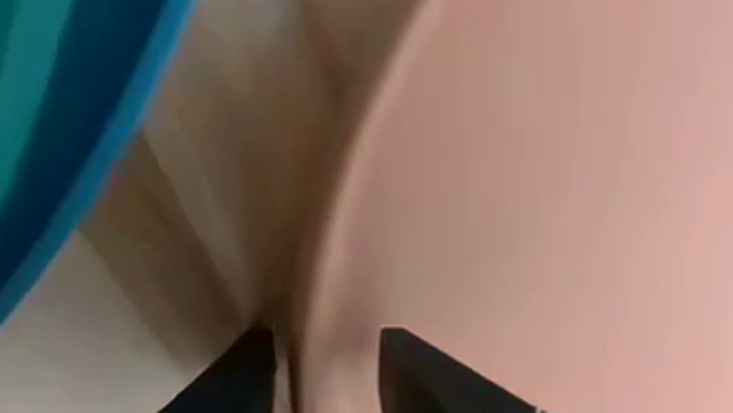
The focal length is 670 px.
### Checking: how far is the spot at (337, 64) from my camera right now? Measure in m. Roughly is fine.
Roughly 0.10m.

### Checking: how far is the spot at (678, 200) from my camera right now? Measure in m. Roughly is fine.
Roughly 0.14m.

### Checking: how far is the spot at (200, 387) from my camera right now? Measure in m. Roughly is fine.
Roughly 0.08m.

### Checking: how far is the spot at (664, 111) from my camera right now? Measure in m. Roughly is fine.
Roughly 0.13m.

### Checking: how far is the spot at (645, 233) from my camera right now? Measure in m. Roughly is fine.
Roughly 0.14m.

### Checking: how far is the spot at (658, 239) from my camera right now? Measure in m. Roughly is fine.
Roughly 0.14m.

